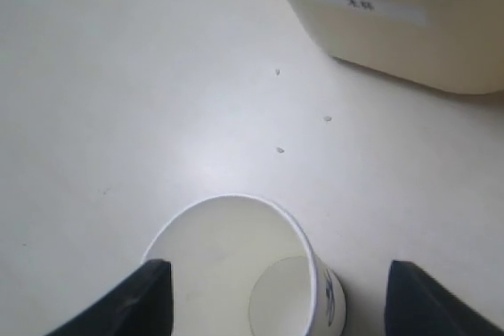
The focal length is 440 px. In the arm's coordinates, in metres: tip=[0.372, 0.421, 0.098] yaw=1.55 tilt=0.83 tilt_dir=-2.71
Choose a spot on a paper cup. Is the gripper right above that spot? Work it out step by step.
Paper cup: pixel (260, 306)
Going straight down, the gripper lands at: (319, 300)
Offset right in the image ≈ -0.062 m
Offset up in the image ≈ 0.006 m
Image right, in the arm's axes = (cos(yaw), sin(yaw)) = (cos(1.55), sin(1.55)) = (0.021, 1.000)
Image up, in the arm's axes = (-sin(yaw), cos(yaw)) = (-1.000, 0.021)
Move = offset right × image right + offset up × image up = -0.062 × (0.021, 1.000) + 0.006 × (-1.000, 0.021) = (-0.007, -0.062) m
New position = tip + move = (0.372, 0.421) + (-0.007, -0.062) = (0.365, 0.359) m
Distance to move = √((-0.007)² + (-0.062)²) = 0.062 m
Lined up (within 0.02 m)? 0.062 ≥ 0.02, so no
